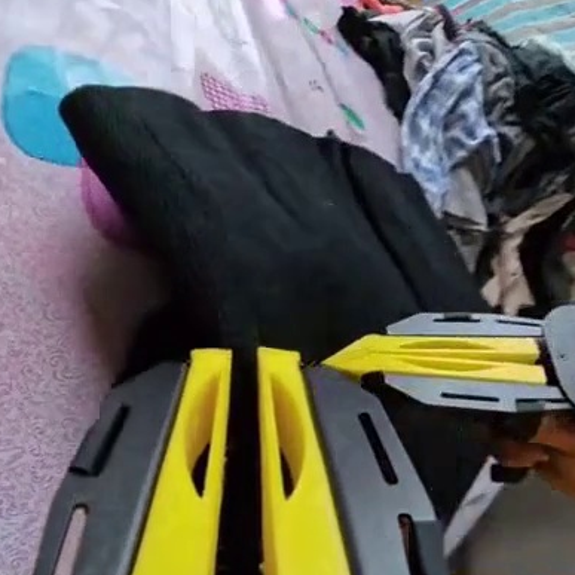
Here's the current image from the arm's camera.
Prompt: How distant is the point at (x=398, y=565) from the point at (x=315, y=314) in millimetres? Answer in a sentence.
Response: The point at (x=398, y=565) lies at a distance from the point at (x=315, y=314) of about 263 mm.

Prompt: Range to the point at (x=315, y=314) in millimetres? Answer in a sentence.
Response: Measured from the camera, the point at (x=315, y=314) is 324 mm away.

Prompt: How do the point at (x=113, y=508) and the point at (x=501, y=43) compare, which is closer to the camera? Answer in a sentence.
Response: From the camera's viewpoint, the closer of the point at (x=113, y=508) and the point at (x=501, y=43) is the point at (x=113, y=508).

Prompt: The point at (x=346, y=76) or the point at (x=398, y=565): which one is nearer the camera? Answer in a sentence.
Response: Measured from the camera, the closer of the point at (x=346, y=76) and the point at (x=398, y=565) is the point at (x=398, y=565).

